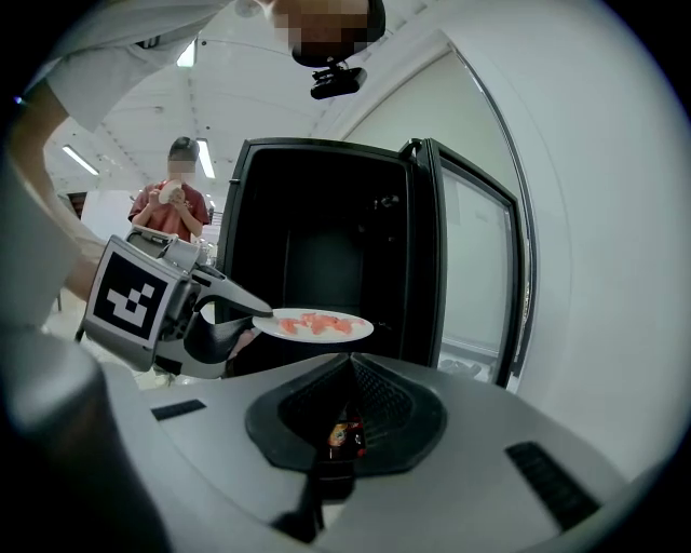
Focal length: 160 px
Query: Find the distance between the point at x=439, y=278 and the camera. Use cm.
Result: roughly 24.9 cm
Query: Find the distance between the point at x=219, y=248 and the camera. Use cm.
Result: roughly 25.2 cm
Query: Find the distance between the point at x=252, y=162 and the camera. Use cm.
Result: roughly 25.7 cm
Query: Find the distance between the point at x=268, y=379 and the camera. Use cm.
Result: roughly 6.3 cm
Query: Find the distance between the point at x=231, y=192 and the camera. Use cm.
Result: roughly 25.2 cm
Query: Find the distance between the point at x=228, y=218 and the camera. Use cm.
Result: roughly 25.4 cm
